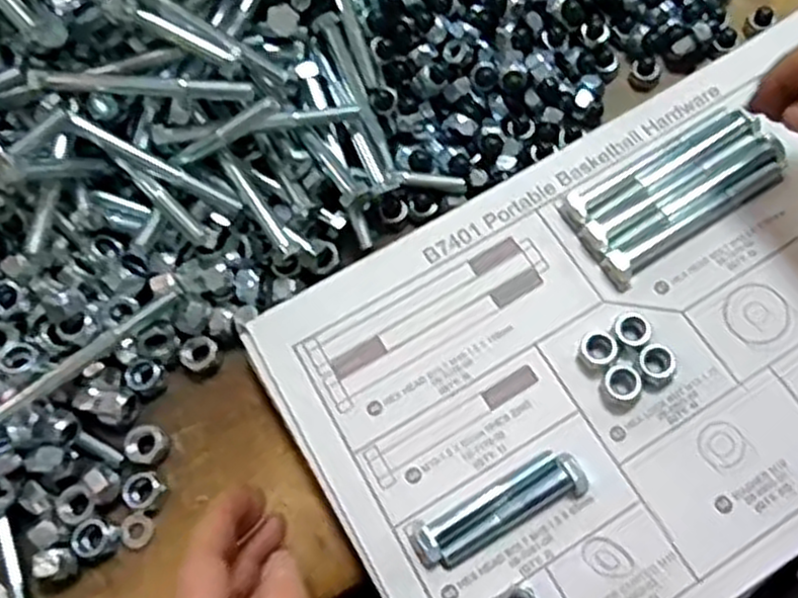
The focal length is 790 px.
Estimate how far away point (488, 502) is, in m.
0.341
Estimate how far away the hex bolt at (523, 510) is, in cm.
34.6
